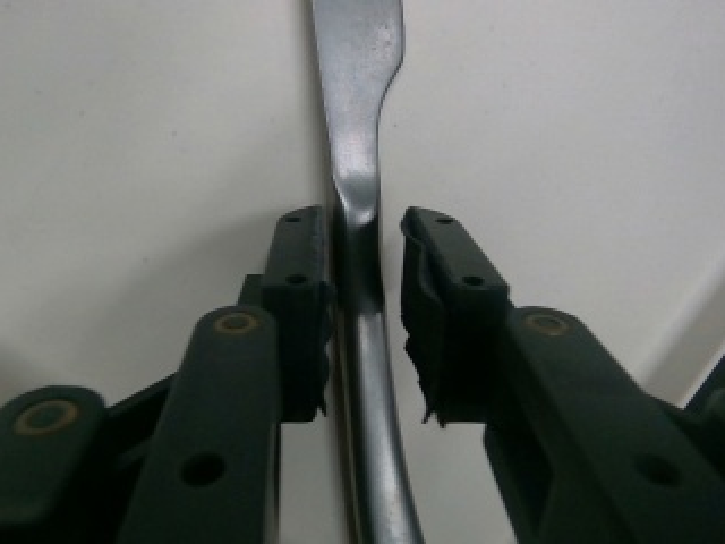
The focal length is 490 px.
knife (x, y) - (359,171)
